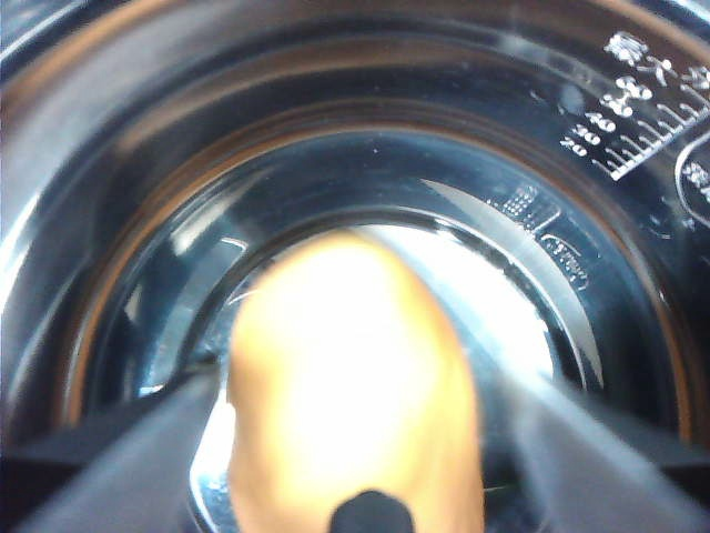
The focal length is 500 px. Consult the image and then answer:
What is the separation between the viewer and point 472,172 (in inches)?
5.79

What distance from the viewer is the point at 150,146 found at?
0.416 feet

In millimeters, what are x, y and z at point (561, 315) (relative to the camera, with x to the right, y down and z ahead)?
(63, 16, 159)

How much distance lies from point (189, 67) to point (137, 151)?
2.6cm

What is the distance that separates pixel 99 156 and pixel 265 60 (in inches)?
1.79

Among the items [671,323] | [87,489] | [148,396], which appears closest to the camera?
[87,489]

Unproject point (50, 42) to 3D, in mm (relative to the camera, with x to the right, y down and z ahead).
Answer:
(-62, -44, 99)

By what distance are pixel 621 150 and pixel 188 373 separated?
0.111 meters

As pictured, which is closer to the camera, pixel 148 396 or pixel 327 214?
pixel 148 396

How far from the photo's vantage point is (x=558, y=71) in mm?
114

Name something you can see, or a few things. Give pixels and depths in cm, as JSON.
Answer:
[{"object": "potato", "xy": [350, 379], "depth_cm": 9.8}]

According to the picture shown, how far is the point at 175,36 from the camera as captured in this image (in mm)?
108

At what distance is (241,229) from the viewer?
154 millimetres

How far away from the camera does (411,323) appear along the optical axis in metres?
0.102

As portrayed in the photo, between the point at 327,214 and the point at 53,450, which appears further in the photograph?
the point at 327,214

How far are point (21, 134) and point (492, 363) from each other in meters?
0.139

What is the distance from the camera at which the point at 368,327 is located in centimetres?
10.1

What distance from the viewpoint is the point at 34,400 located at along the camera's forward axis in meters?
0.125
